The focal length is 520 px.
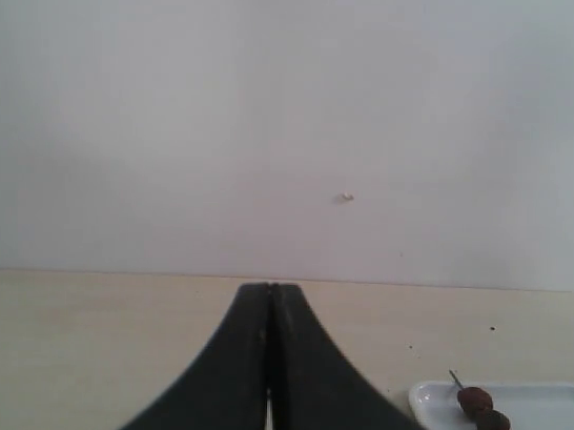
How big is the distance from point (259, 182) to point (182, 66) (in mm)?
173

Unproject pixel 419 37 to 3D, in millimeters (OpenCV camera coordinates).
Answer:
(156, -209, 606)

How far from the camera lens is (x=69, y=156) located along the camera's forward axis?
634mm

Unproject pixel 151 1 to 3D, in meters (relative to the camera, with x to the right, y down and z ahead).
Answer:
(-0.152, -0.240, 0.567)

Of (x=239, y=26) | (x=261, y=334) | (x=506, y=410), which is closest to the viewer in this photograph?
(x=261, y=334)

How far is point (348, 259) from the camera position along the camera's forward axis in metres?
0.724

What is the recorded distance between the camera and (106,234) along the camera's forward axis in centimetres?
67.8

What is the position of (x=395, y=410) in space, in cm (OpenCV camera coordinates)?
(1.5, 2.6, 7.3)

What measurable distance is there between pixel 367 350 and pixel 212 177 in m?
0.279

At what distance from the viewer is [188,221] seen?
680mm

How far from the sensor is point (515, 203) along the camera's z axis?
70.7 centimetres

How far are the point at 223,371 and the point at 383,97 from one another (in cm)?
59.2

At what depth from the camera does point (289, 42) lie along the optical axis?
596mm

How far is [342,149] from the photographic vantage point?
25.93 inches

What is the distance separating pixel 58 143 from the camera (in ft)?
2.060

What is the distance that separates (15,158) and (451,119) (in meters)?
0.545

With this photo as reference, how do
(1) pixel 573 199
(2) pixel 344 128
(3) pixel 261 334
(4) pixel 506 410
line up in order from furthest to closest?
1. (1) pixel 573 199
2. (2) pixel 344 128
3. (4) pixel 506 410
4. (3) pixel 261 334

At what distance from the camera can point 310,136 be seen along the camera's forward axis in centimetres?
64.7

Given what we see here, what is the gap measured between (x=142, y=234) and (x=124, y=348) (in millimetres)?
180

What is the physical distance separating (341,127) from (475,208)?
0.715 feet

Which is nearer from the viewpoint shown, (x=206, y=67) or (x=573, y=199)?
(x=206, y=67)

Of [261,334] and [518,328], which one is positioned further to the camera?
[518,328]

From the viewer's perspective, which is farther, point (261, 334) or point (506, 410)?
point (506, 410)
